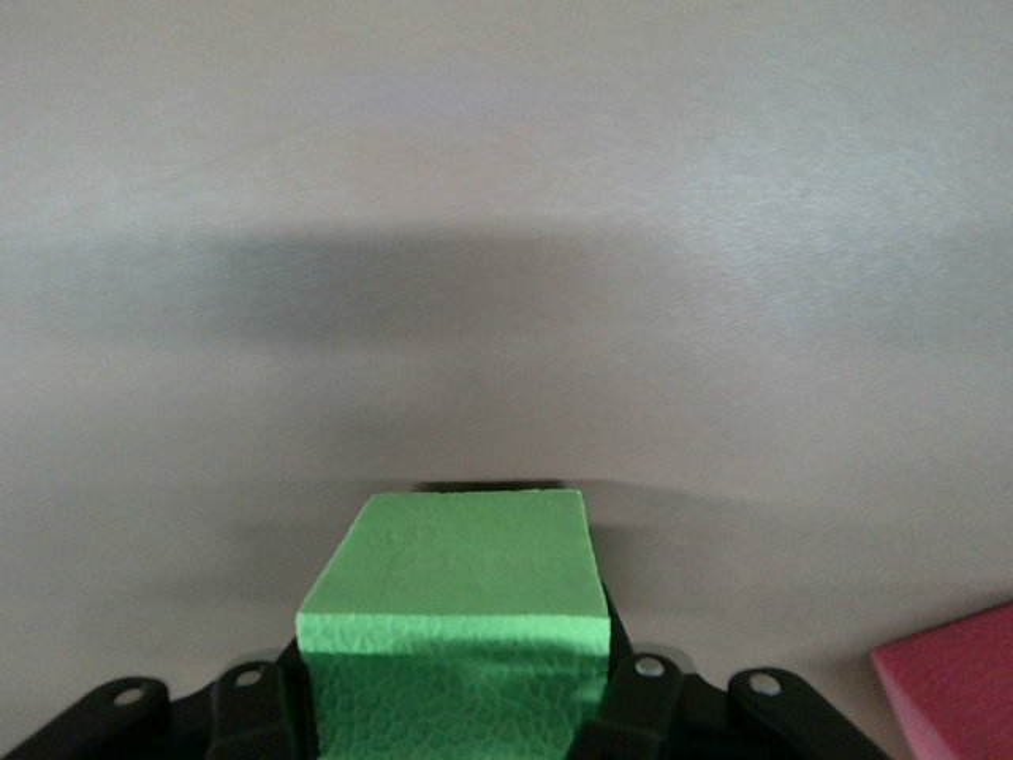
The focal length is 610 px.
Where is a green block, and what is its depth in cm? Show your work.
Pixel: (451, 626)
Edges: (296, 625), (608, 625)
Span in pixels = 608 - 296 = 312 px
Real span ≈ 6.0 cm
Distance from the camera = focal length * real span / span in pixels = 610 * 6.0 / 312 = 11.7 cm
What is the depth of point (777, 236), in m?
0.160
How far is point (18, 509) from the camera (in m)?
0.202
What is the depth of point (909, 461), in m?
0.169
